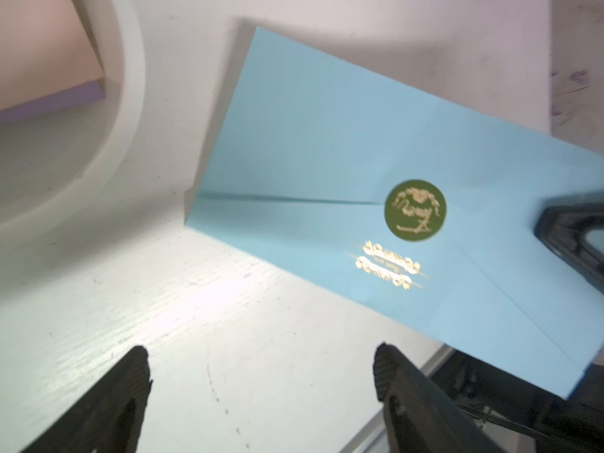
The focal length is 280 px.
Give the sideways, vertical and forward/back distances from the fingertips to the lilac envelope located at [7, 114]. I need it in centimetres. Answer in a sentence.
Move 10.5 centimeters left, 6.8 centimeters up and 5.2 centimeters forward.
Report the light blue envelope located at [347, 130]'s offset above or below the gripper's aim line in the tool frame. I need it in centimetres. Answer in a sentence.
Moving 5.4 centimeters up aligns it.
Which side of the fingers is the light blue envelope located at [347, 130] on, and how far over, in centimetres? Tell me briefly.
Probably 4.2 centimeters right.
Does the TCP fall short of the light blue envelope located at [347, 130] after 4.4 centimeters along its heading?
yes
